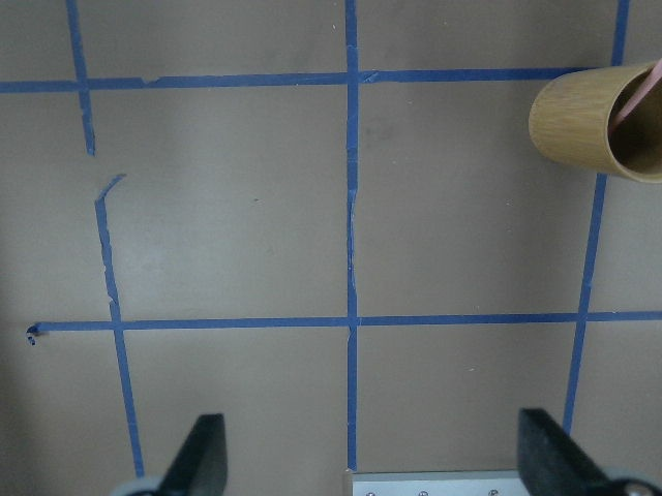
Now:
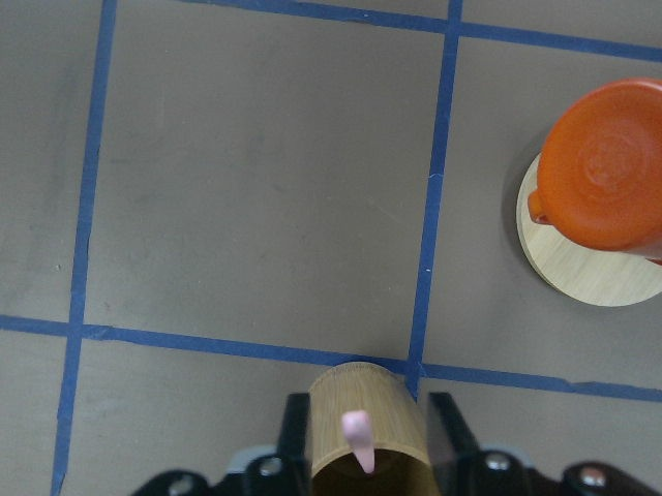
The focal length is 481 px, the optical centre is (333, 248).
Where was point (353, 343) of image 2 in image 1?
[568, 58]
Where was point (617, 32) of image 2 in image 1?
out of view
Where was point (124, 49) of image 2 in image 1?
out of view
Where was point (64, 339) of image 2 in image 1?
[345, 86]
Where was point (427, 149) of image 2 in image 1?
out of view
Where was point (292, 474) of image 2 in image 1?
on the gripper
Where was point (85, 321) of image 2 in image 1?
[359, 69]
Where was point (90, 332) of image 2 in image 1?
[364, 77]
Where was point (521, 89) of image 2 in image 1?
out of view
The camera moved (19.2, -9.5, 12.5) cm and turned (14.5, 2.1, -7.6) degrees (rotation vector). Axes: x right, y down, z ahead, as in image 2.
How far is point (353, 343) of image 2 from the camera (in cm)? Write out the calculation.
In image 1: (568, 58)
Lens distortion: small
Without the rotation = (568, 58) rotated by (-14.5, -2.1, 7.6) degrees = (548, 219)
Disparity in x = 548 - 353 = 195 px
Pixels from centre = 548 - 333 = 215 px
Depth = (focal length × move right - pixels from centre × move ahead) / disparity = (481 × 19.2 - 215 × 12.5) / 195 = (9235.2 - 2687.5) / 195 = 6547.7 / 195 = 33.6 cm
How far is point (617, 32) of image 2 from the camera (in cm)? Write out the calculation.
In image 1: out of view, so can't triangulate
Depth by eye ≈ 33.2 cm
